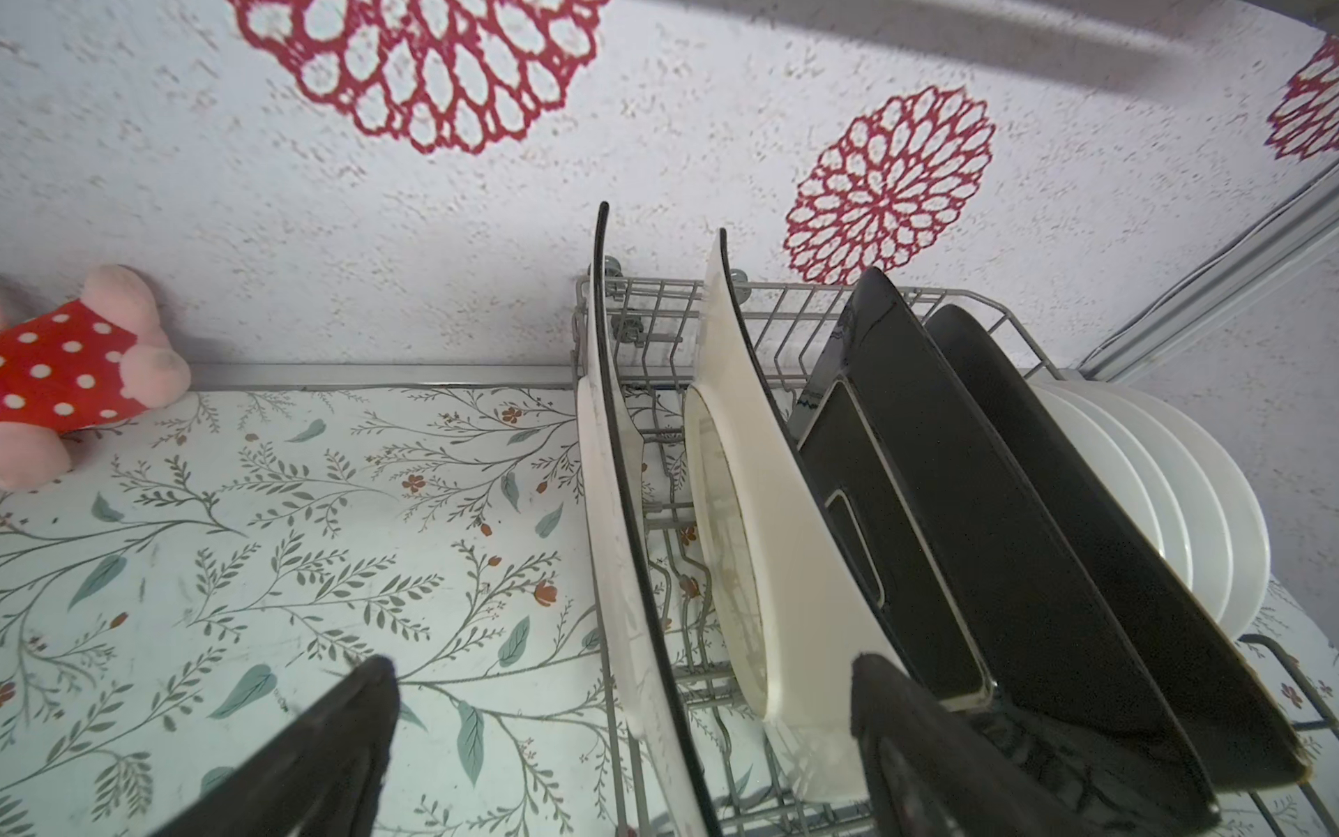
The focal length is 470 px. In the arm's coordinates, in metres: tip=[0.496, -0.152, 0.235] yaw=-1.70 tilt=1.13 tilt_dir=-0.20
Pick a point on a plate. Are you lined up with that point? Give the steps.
Plate: at (1081, 425)
Where the gripper would land if lowered vertically: (560, 764)
Gap right in the image: about 0.261 m
Gap up in the image: about 0.132 m
Image right, in the arm's axes = (cos(yaw), sin(yaw)) = (cos(-1.70), sin(-1.70)) = (-0.129, -0.992)
Image up, in the arm's axes = (-sin(yaw), cos(yaw)) = (0.992, -0.129)
Move = gap right * image right + gap up * image up = 0.261 * (-0.129, -0.992) + 0.132 * (0.992, -0.129) = (0.097, -0.276) m
Target = tip + move = (0.496, -0.152) + (0.097, -0.276) = (0.593, -0.428) m
Distance to move = sqrt(0.097^2 + (-0.276)^2) = 0.293 m
Lined up (within 0.02 m)? 0.293 >= 0.02, so no
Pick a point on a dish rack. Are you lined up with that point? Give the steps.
Dish rack: at (792, 312)
Where the gripper would land if lowered vertically: (560, 764)
Gap right in the image: about 0.199 m
Gap up in the image: about 0.347 m
Image right, in the arm's axes = (cos(yaw), sin(yaw)) = (cos(-1.70), sin(-1.70)) = (-0.129, -0.992)
Image up, in the arm's axes = (-sin(yaw), cos(yaw)) = (0.992, -0.129)
Move = gap right * image right + gap up * image up = 0.199 * (-0.129, -0.992) + 0.347 * (0.992, -0.129) = (0.319, -0.242) m
Target = tip + move = (0.496, -0.152) + (0.319, -0.242) = (0.815, -0.394) m
Distance to move = sqrt(0.319^2 + (-0.242)^2) = 0.400 m
Lined up (within 0.02 m)? 0.400 >= 0.02, so no
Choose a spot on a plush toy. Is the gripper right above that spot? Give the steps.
Plush toy: at (91, 364)
Where the gripper would land if lowered vertically: (560, 764)
Gap right in the image: about -0.320 m
Gap up in the image: about 0.193 m
Image right, in the arm's axes = (cos(yaw), sin(yaw)) = (cos(-1.70), sin(-1.70)) = (-0.129, -0.992)
Image up, in the arm's axes = (-sin(yaw), cos(yaw)) = (0.992, -0.129)
Move = gap right * image right + gap up * image up = -0.320 * (-0.129, -0.992) + 0.193 * (0.992, -0.129) = (0.233, 0.293) m
Target = tip + move = (0.496, -0.152) + (0.233, 0.293) = (0.729, 0.141) m
Distance to move = sqrt(0.233^2 + 0.293^2) = 0.374 m
Lined up (within 0.02 m)? 0.374 >= 0.02, so no
